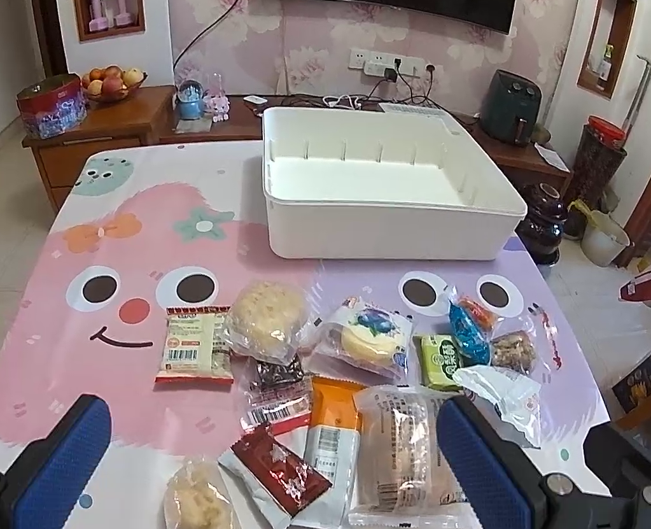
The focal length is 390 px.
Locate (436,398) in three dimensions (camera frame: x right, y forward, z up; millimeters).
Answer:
(92, 294, -105)

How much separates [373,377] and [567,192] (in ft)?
6.107

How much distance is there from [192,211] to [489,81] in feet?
5.591

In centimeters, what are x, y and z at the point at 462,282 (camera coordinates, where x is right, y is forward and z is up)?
(16.6, 45.4, -2.0)

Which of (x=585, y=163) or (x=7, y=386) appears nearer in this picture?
(x=7, y=386)

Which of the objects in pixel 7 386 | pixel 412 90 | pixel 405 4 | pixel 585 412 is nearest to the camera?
pixel 7 386

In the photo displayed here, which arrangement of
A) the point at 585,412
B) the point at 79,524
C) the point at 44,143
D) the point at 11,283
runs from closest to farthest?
the point at 79,524, the point at 585,412, the point at 44,143, the point at 11,283

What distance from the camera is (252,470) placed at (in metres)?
0.258

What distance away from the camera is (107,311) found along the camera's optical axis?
0.364m

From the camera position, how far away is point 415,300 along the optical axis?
0.425m

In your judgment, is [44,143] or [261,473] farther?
[44,143]

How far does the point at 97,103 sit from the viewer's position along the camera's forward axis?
1.207m

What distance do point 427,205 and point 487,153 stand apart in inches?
49.72

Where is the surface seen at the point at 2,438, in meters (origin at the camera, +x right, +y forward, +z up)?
(-0.293, 0.242, -0.159)

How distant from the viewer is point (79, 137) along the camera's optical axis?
106.2 centimetres

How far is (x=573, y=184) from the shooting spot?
5.448 feet

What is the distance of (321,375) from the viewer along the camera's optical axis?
344mm

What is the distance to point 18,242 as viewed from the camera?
132.0cm

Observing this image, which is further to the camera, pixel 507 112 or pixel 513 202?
pixel 507 112

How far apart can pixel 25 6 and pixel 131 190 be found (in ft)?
9.757

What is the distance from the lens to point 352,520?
24.1cm

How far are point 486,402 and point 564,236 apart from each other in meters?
1.906

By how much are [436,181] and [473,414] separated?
56.3 centimetres
